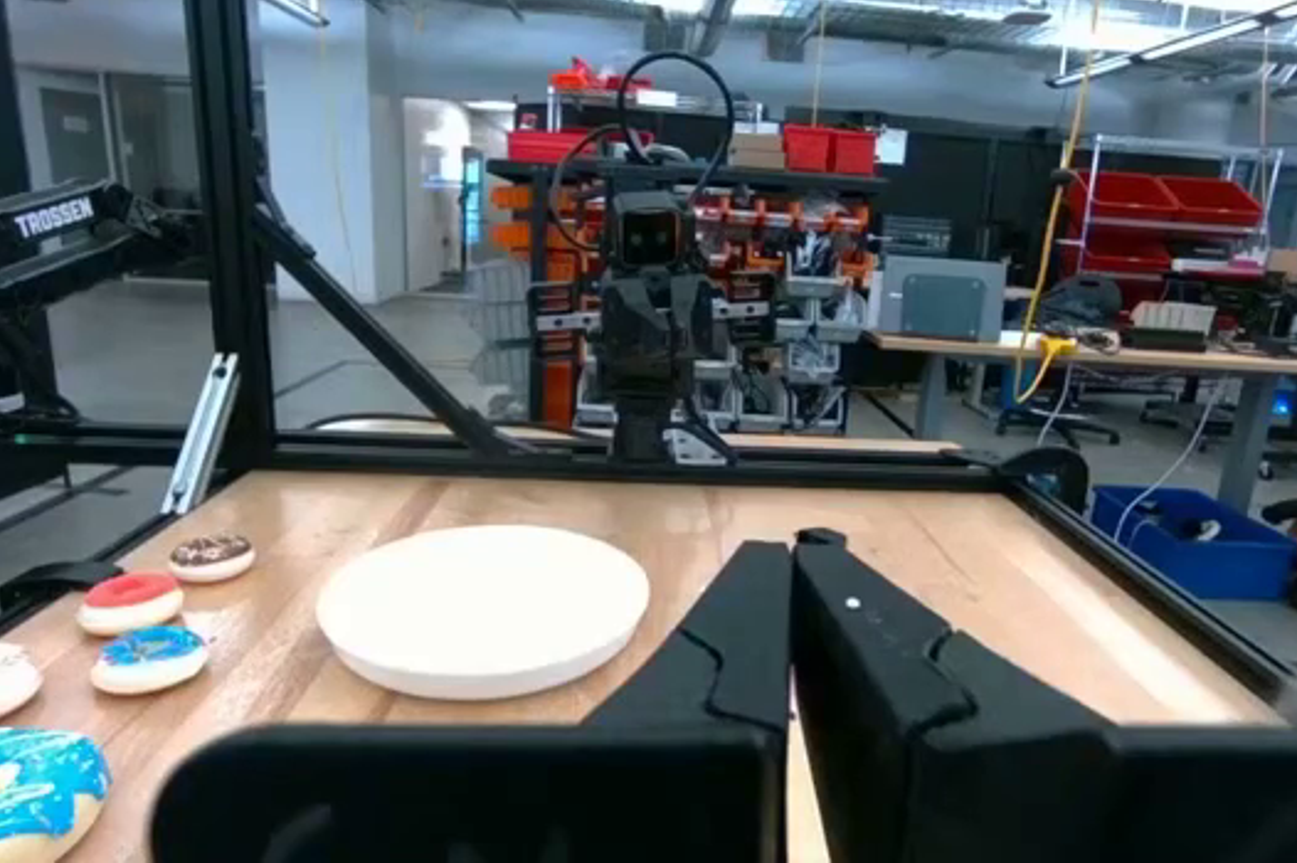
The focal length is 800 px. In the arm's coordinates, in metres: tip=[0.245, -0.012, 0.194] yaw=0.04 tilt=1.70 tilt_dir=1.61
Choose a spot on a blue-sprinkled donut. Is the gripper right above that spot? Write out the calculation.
Blue-sprinkled donut: at (45, 765)
Going straight down, the gripper lands: below the image
Offset right in the image: about -0.256 m
Offset up in the image: about 0.166 m
Image right, in the arm's axes = (cos(yaw), sin(yaw)) = (cos(0.04), sin(0.04)) = (0.999, 0.040)
Image up, in the arm's axes = (-sin(yaw), cos(yaw)) = (-0.040, 0.999)
Move = offset right * image right + offset up * image up = -0.256 * (0.999, 0.040) + 0.166 * (-0.040, 0.999) = (-0.262, 0.156) m
New position = tip + move = (0.245, -0.012) + (-0.262, 0.156) = (-0.017, 0.144) m
Distance to move = sqrt((-0.262)^2 + 0.156^2) = 0.305 m
Lined up (within 0.02 m)? 0.305 >= 0.02, so no
